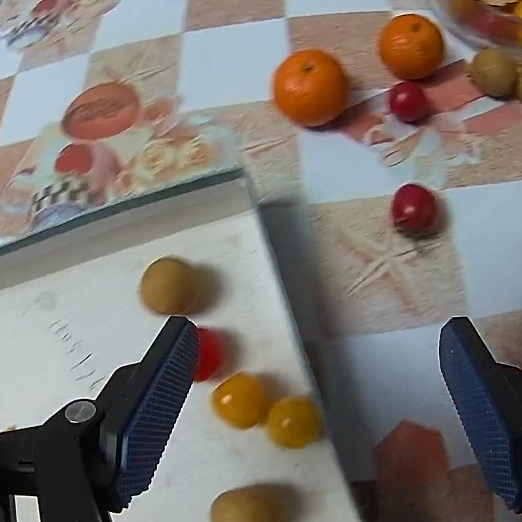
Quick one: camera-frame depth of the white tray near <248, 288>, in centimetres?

19 cm or so.

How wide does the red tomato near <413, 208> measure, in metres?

Close to 0.02 m.

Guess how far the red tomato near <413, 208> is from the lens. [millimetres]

Close to 187 mm.

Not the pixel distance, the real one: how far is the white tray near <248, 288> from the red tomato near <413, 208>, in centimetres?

8 cm or so.

